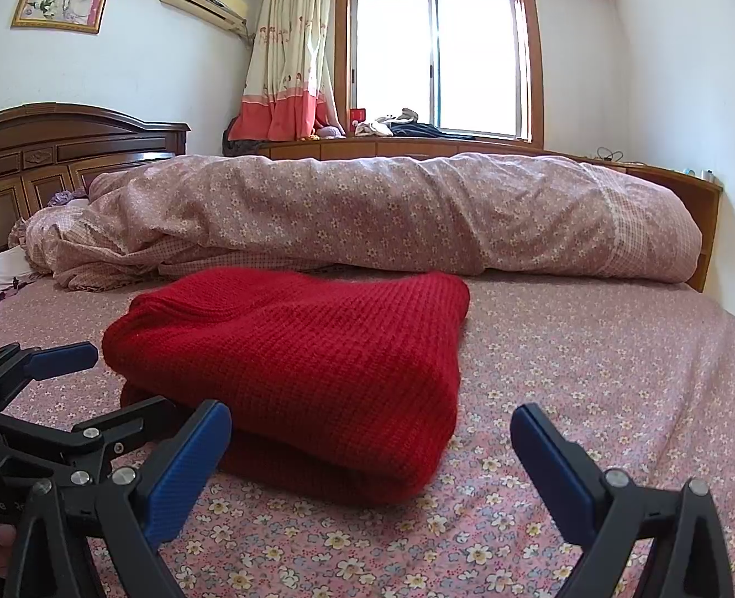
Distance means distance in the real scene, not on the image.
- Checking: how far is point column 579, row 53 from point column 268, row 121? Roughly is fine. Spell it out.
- Two hundred forty-nine centimetres
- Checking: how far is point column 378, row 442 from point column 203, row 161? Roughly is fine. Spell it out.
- Sixty-two centimetres
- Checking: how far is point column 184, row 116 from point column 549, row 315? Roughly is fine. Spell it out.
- Two hundred thirty-two centimetres
